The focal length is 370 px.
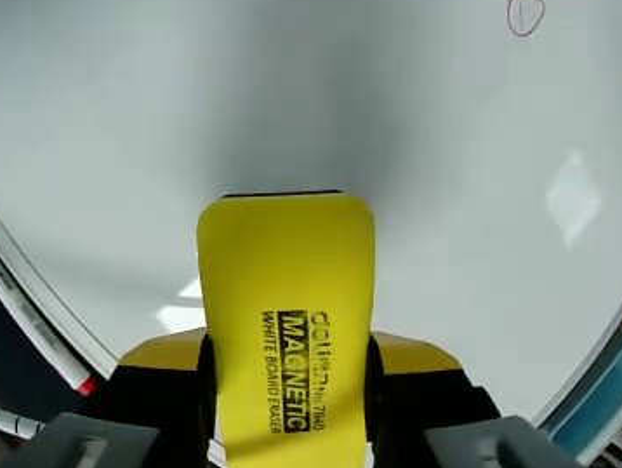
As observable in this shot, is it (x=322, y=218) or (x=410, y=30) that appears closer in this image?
(x=322, y=218)

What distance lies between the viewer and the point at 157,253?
0.578 feet

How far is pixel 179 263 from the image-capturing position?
179 mm

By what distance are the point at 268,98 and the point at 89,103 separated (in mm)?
96

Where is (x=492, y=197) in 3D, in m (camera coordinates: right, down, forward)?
(0.108, -0.018, 0.198)

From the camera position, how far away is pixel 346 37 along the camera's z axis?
0.560 feet

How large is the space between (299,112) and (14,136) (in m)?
0.165

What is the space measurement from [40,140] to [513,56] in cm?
28.6

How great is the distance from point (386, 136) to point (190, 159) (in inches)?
3.97

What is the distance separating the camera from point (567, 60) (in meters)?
0.193

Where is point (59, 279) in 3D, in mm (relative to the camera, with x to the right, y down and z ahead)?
(-139, 31, 171)

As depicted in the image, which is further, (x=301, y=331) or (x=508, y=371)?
(x=508, y=371)

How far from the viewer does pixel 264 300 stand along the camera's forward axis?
9.3 cm

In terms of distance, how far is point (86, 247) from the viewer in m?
0.170

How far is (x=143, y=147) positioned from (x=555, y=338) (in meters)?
0.304

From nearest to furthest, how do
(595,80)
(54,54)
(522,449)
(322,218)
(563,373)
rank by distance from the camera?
(522,449)
(322,218)
(54,54)
(595,80)
(563,373)

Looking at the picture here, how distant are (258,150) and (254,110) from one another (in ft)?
0.066

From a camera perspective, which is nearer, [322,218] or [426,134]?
[322,218]

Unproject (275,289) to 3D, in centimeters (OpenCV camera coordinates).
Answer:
(-0.9, 1.4, 9.3)

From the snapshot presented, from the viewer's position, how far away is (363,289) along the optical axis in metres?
0.095

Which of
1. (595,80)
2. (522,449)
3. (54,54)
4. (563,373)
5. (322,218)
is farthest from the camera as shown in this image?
(563,373)

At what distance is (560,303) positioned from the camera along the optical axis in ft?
0.728

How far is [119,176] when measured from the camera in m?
0.167
